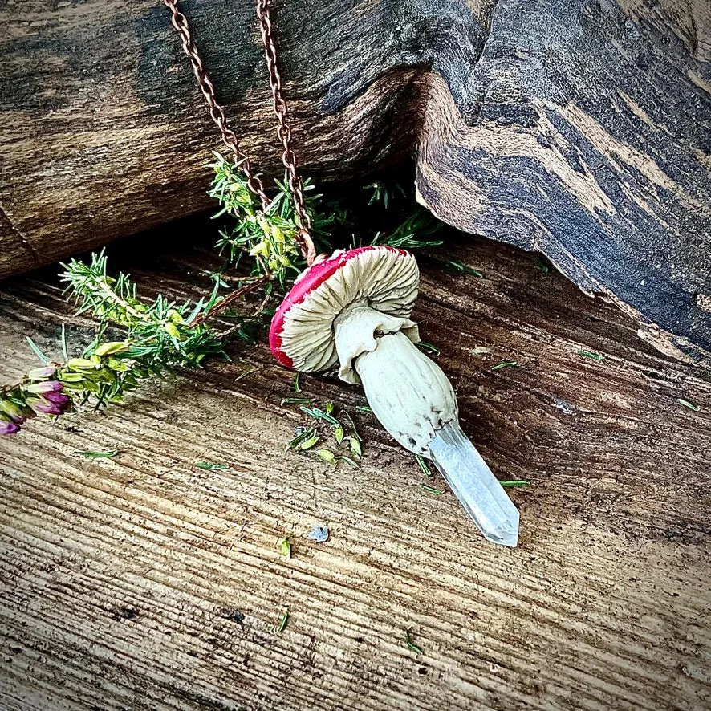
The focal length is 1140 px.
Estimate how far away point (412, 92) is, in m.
0.251
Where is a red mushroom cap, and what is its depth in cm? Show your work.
Pixel: (335, 296)
Opposite edges: (270, 347), (410, 254)
Span in pixels = sqrt((410 - 270)**2 + (347 - 254)**2) = 168 px
Actual span ~ 3.4 cm
Depth = focal length * actual span / span in pixels = 1140 * 3.4 / 168 = 23.1 cm
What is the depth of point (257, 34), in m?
0.240
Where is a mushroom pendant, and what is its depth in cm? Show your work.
Pixel: (389, 368)
Opposite edges: (312, 265), (514, 544)
Span in pixels = sqrt((514 - 312)**2 + (544 - 265)**2) = 344 px
Actual span ~ 6.9 cm
Depth = focal length * actual span / span in pixels = 1140 * 6.9 / 344 = 22.9 cm
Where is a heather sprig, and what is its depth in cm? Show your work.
Pixel: (262, 223)
Opposite edges: (212, 165), (302, 268)
Span in pixels = sqrt((302 - 212)**2 + (268 - 165)**2) = 137 px
Actual span ~ 2.9 cm
Depth = focal length * actual span / span in pixels = 1140 * 2.9 / 137 = 24.1 cm
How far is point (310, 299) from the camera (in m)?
0.227
